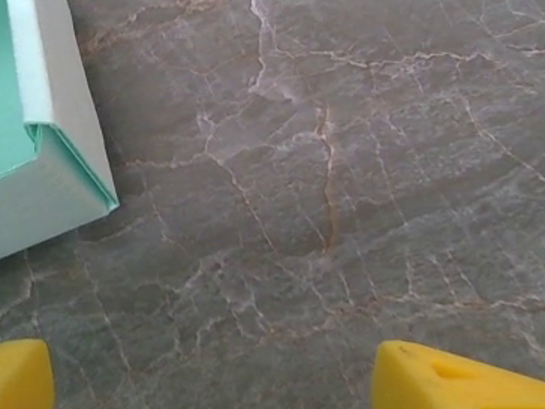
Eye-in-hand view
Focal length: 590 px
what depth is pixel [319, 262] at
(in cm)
14.6 cm

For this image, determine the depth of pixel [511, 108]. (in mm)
158 mm

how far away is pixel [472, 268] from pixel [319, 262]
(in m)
0.035 m

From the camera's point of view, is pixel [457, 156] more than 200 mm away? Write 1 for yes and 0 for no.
0

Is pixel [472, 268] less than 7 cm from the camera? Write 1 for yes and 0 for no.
0

